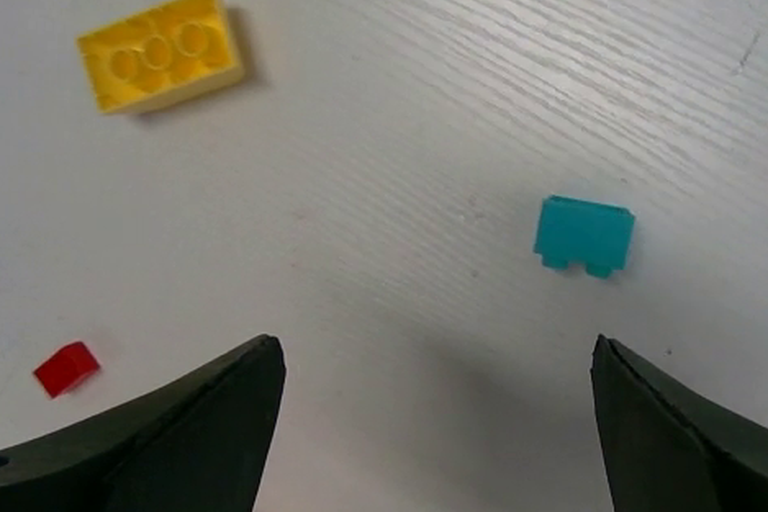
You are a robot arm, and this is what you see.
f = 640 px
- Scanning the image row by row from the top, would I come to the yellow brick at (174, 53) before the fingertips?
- Yes.
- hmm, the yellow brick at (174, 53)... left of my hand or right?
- Going by the photo, left.
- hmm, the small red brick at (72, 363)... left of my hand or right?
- Going by the photo, left.
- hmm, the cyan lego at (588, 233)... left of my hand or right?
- Going by the photo, right.
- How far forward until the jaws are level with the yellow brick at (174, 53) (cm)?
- I'd say 14.0 centimeters.
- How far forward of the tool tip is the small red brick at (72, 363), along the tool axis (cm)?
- Roughly 7.1 centimeters.
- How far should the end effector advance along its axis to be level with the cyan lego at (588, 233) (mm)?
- About 68 millimeters.
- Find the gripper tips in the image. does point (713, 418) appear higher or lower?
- Point (713, 418) is lower in the image.
